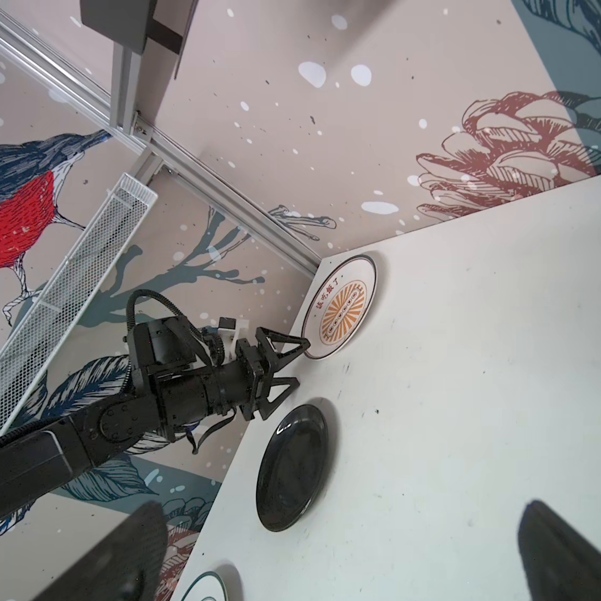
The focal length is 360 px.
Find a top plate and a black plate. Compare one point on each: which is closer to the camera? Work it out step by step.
Top plate: pixel (343, 297), depth ≈ 60.2 cm
Black plate: pixel (293, 463), depth ≈ 47.7 cm
Compare the depths: 47.7 < 60.2
Answer: black plate
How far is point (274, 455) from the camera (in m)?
0.510
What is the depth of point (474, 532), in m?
0.276
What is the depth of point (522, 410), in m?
0.292
